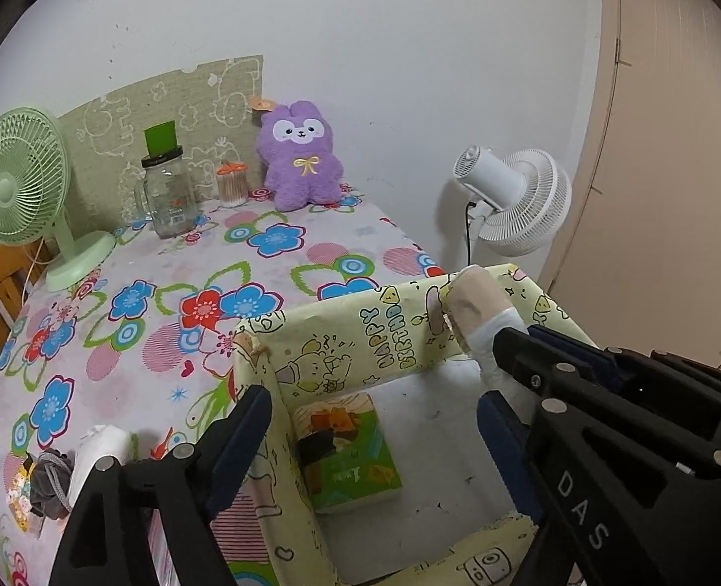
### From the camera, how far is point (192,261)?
0.38 m.

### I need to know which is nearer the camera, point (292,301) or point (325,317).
Point (325,317).

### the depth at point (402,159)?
0.68 m.

